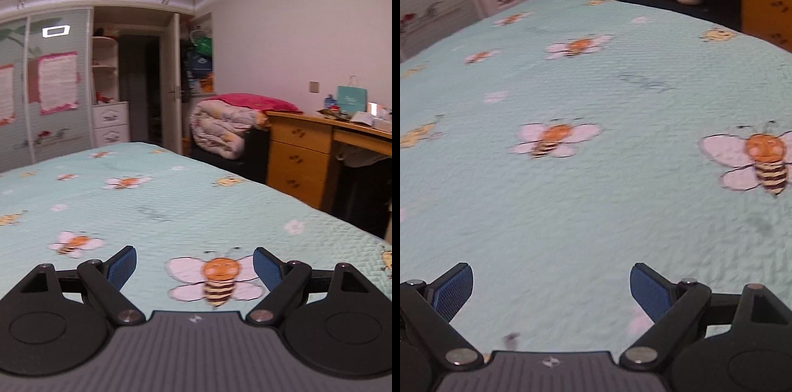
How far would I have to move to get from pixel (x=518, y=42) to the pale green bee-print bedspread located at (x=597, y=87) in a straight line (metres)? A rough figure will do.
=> About 0.47 m, straight-line.
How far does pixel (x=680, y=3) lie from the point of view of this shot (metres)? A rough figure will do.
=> It's 1.25 m away.
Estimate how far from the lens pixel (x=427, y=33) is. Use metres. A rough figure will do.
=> It's roughly 1.81 m from the lens.
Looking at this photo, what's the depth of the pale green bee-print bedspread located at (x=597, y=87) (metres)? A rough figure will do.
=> 0.59 m from the camera.
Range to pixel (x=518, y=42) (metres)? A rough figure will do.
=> I'd say 0.88 m.
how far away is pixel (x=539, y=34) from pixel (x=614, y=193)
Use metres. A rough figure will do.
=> 0.75 m or so.
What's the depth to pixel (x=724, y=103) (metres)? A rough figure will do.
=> About 0.49 m.
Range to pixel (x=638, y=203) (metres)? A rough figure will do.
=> Around 0.38 m.
